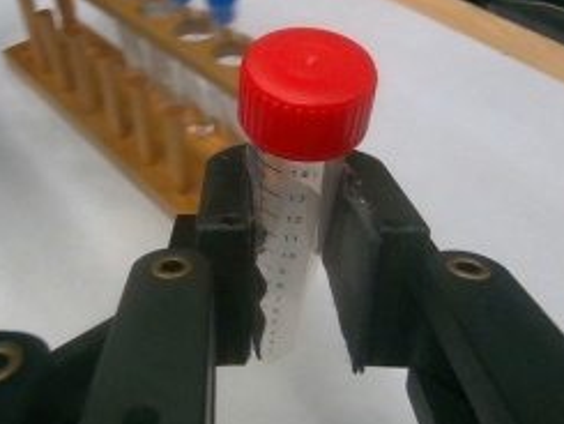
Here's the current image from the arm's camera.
[request] Tell me if the red screw cap is wider than 3cm.
[reply] No.
